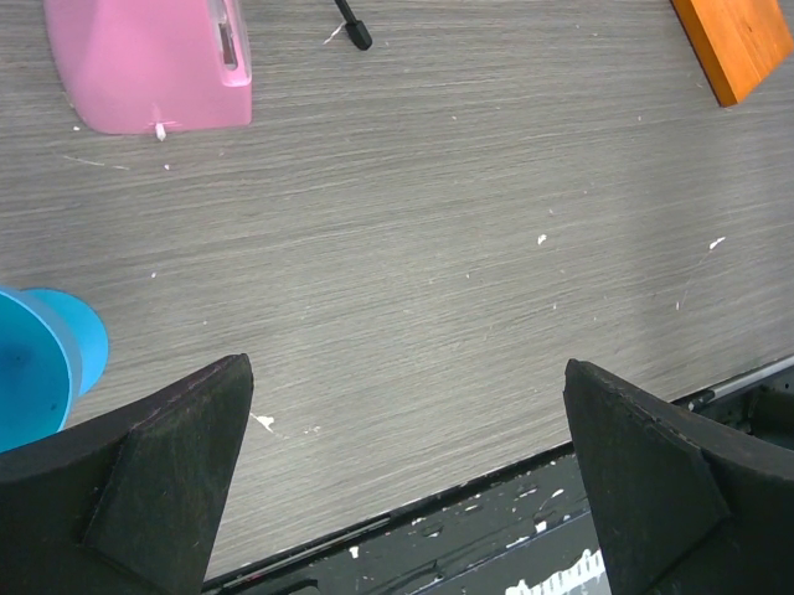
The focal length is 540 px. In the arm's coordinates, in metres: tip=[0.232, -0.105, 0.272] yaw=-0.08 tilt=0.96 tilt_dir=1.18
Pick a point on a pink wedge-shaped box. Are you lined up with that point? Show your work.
Pink wedge-shaped box: at (150, 55)
Going straight down, the gripper lands at: (265, 330)
Gap right in the picture: about -0.073 m
Gap up in the picture: about 0.142 m
Picture right, in the arm's axes = (cos(yaw), sin(yaw)) = (cos(-0.08), sin(-0.08)) = (0.997, -0.080)
Picture up, in the arm's axes = (-sin(yaw), cos(yaw)) = (0.080, 0.997)
Move = gap right * picture right + gap up * picture up = -0.073 * (0.997, -0.080) + 0.142 * (0.080, 0.997) = (-0.061, 0.147) m
Goal = tip + move = (0.232, -0.105) + (-0.061, 0.147) = (0.171, 0.042) m
Distance to move = sqrt((-0.061)^2 + 0.147^2) = 0.159 m
Lined up (within 0.02 m)? 0.159 >= 0.02, so no
